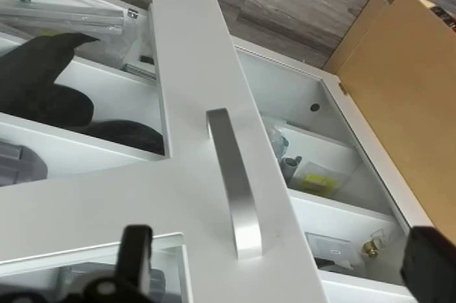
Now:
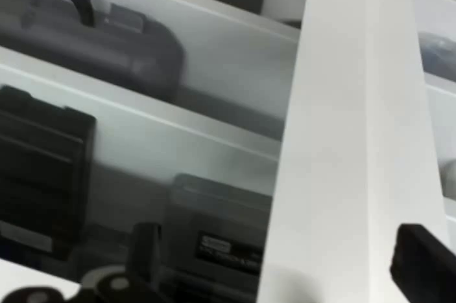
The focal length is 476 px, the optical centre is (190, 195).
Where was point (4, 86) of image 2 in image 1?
out of view
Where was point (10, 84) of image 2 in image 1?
out of view
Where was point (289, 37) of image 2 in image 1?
[123, 154]
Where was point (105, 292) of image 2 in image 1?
on the gripper
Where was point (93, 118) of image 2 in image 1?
hidden
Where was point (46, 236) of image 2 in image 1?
out of view
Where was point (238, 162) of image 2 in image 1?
hidden
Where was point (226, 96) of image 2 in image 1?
hidden
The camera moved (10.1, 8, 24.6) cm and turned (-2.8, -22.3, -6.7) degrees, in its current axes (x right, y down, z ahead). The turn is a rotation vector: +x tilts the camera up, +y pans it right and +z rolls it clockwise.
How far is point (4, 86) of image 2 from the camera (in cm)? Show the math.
In image 1: out of view, so can't triangulate
Depth ≈ 43.9 cm
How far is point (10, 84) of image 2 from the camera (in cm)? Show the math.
In image 1: out of view, so can't triangulate
Depth ≈ 43.6 cm
